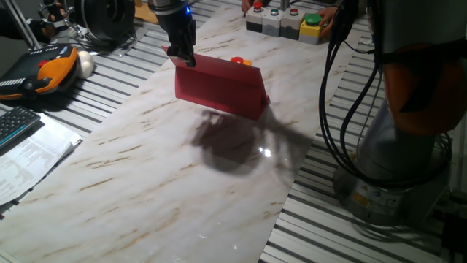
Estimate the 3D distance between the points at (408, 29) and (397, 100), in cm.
10.6
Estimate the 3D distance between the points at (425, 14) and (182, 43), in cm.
49.3
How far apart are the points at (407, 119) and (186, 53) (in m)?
0.503
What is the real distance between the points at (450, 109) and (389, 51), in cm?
12.1
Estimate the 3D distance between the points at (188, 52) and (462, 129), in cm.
57.3
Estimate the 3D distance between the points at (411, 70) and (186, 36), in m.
0.478
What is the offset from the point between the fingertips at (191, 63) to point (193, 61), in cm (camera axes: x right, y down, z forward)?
0.6, -0.6, -0.5
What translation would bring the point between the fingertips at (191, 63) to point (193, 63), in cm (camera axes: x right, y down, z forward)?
0.6, 0.4, -1.8
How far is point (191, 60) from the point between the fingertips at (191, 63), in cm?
2.7
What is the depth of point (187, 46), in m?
0.784
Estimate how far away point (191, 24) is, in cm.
80.8
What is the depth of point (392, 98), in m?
0.523
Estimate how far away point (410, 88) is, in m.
0.496
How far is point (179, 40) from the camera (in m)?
0.753
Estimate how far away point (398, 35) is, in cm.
48.4
